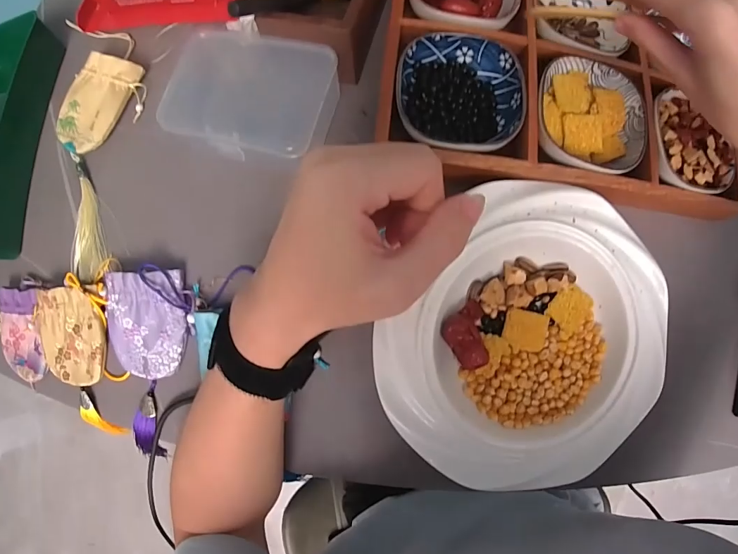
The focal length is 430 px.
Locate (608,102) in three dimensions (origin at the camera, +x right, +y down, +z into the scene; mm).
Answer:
(189, -137, 284)

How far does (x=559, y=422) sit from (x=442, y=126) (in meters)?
0.23

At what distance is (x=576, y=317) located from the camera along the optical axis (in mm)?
296

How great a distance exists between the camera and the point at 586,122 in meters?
0.28

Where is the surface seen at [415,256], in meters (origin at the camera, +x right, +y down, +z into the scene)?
(0.020, -0.009, 0.182)

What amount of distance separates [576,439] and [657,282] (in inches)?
5.14

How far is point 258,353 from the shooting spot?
0.707ft

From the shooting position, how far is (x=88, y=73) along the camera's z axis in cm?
31.3

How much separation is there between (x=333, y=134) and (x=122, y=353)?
24.9 centimetres

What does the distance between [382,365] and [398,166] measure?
0.15 meters

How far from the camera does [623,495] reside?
102.9 cm

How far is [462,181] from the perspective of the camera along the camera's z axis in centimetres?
28.1

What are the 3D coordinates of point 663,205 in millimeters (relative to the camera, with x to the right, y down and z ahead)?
(222, -51, 269)

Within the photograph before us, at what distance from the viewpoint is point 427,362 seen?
277mm

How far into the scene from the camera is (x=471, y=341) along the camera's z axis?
0.909ft

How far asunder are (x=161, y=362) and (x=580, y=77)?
402 mm

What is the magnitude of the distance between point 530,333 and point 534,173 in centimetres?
11.5

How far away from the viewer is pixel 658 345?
268mm
